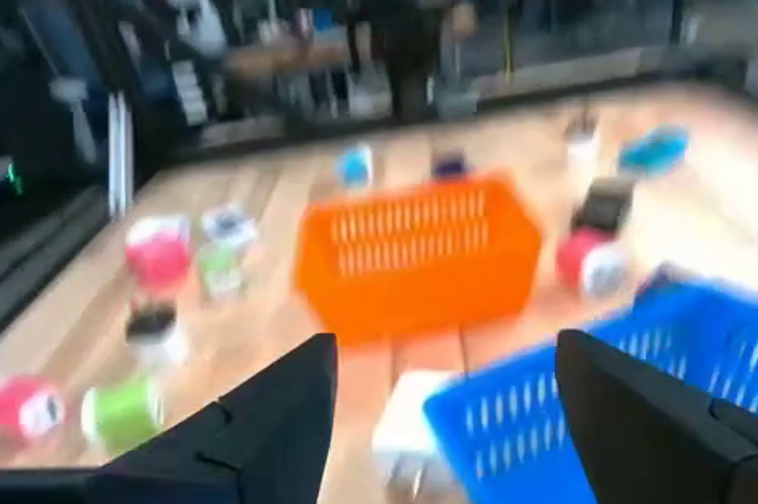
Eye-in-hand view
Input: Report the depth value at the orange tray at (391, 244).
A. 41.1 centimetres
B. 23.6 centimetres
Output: A
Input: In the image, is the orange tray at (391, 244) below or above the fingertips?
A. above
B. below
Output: A
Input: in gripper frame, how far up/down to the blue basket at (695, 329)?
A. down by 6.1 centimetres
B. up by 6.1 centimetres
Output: A
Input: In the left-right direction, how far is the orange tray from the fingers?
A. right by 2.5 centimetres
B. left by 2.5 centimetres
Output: B
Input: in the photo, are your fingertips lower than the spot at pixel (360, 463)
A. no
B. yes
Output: A
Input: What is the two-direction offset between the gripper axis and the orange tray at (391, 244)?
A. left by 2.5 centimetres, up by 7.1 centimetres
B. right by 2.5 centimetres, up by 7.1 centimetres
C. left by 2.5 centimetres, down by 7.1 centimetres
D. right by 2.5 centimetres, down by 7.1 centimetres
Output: C
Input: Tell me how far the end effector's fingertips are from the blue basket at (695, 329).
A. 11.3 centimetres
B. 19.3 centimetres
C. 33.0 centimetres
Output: B
